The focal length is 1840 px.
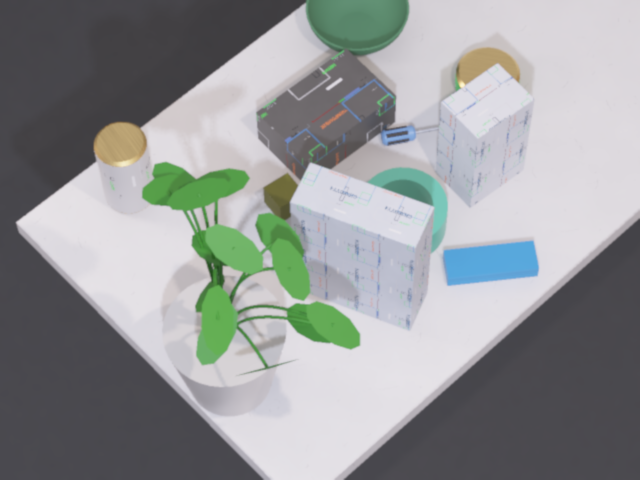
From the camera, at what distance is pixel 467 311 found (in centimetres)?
229.4

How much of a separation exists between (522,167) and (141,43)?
1122 mm

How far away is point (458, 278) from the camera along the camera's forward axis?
2.297 meters

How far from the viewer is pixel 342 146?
2374 millimetres

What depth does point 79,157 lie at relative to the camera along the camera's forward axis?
10.465ft

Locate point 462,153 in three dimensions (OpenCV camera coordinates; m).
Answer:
(0.177, -0.107, 2.287)

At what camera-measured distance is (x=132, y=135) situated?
228.4cm

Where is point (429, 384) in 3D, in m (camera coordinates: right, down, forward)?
(0.134, 0.176, 2.245)

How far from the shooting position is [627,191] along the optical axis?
7.799ft

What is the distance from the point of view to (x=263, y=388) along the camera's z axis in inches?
85.66

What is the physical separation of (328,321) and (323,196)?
0.651ft

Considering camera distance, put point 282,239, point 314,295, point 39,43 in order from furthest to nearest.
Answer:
point 39,43
point 314,295
point 282,239

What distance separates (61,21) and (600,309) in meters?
1.104

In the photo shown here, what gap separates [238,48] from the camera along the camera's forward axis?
3300 millimetres

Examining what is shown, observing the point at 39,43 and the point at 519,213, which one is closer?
the point at 519,213

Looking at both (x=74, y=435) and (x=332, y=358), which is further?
(x=74, y=435)

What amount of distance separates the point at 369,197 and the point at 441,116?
201 millimetres
